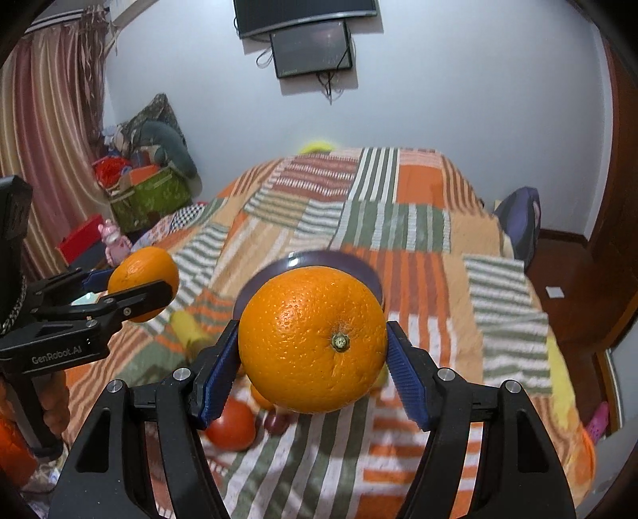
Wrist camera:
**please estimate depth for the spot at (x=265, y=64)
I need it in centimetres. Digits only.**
100

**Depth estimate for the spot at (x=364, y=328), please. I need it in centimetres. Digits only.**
9

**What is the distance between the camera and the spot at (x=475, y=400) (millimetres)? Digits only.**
59

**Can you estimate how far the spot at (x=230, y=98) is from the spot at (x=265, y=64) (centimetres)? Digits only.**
29

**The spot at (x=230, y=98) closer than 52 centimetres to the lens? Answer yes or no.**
No

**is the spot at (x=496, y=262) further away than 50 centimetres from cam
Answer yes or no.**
No

